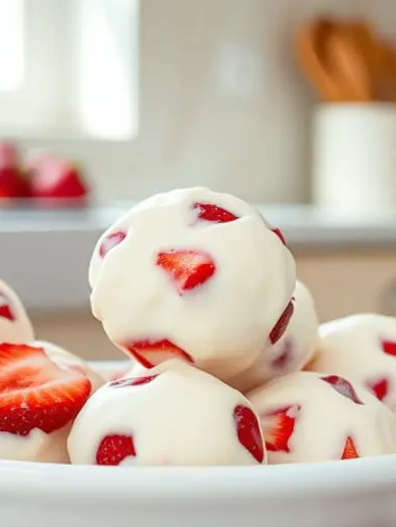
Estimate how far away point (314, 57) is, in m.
2.643
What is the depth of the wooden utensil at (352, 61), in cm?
260.4
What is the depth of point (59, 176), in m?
2.143
